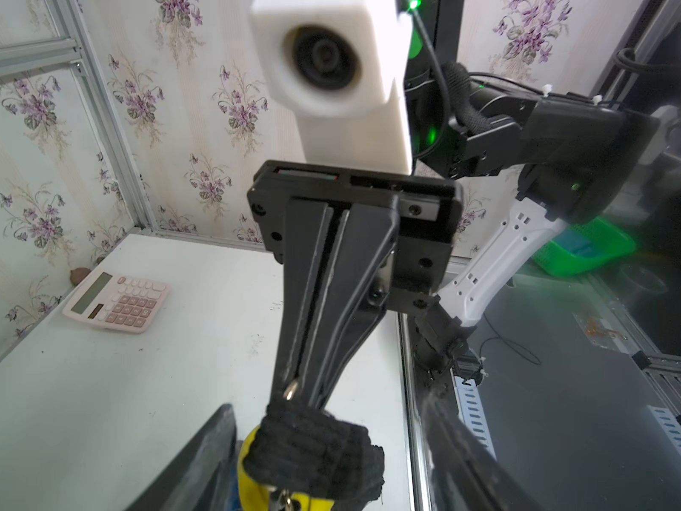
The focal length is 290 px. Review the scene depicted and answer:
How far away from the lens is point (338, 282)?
0.110 meters

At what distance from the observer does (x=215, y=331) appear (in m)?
0.568

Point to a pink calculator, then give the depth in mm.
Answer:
[116, 300], 567 mm

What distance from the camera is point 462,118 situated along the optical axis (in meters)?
0.202

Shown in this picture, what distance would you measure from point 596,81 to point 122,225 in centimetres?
112.3

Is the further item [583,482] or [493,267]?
[583,482]

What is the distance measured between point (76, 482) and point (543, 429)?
722mm

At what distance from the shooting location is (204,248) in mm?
734

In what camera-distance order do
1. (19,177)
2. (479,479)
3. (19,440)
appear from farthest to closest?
(19,177) → (19,440) → (479,479)

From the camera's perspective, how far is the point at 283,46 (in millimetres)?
78

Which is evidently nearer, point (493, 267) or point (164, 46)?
point (493, 267)

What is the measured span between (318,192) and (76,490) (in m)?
0.528

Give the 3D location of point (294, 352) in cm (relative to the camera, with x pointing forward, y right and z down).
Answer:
(10.2, -1.6, 3.2)

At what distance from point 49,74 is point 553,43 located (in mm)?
953

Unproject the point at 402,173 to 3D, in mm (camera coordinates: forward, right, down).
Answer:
(126, 27, -34)

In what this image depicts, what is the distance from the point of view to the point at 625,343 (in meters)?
0.672

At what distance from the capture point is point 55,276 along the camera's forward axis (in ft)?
1.953

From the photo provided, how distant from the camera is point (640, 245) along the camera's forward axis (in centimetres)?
78.8
